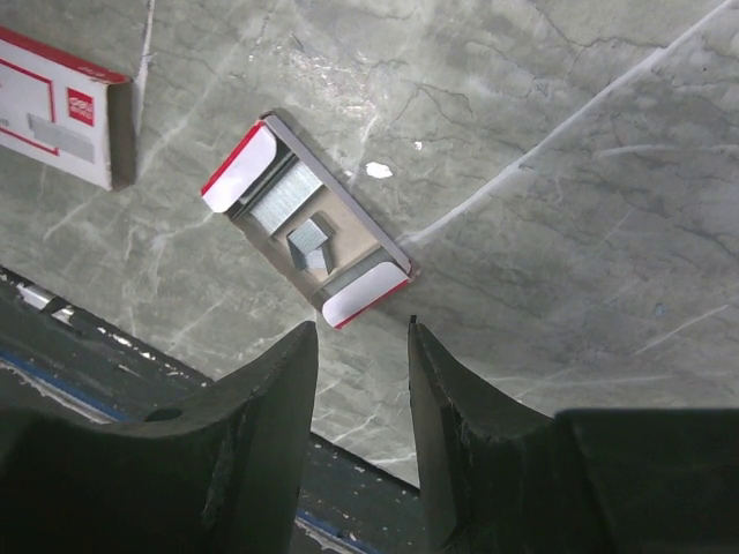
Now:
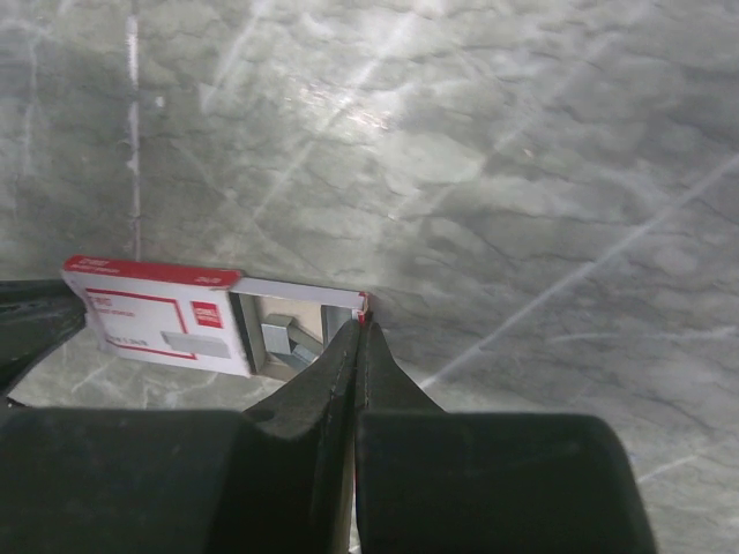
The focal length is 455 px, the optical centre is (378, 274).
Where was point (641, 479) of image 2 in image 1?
[664, 337]
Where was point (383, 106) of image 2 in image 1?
out of view
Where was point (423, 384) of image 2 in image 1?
[450, 215]
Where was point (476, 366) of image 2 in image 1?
[511, 190]
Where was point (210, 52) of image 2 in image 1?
out of view
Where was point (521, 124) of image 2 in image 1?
out of view
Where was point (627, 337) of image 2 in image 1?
[682, 150]
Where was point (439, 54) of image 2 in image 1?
out of view
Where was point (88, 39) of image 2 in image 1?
out of view
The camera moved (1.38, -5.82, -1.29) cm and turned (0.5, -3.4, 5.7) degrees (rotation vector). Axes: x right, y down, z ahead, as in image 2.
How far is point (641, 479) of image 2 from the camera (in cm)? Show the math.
Match in image 1: (664, 337)
Lens distortion: small
With the camera's turn undone = (664, 337) rotated by (-0.5, 3.4, -5.7) degrees = (709, 312)
Disparity in y = 312 - 479 = -167 px
Pixels from centre = 312 - 274 = 38 px
Depth = (focal length × move down - pixels from centre × move ahead) / disparity = (455 × (-5.82) - 38 × (-1.29)) / (-167) = (-2648.1 - (-49.02)) / (-167) = -2599.08 / (-167) = 15.6 cm
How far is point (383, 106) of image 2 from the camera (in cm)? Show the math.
Match in image 1: out of view, so can't triangulate
Depth by eye ≈ 11.2 cm
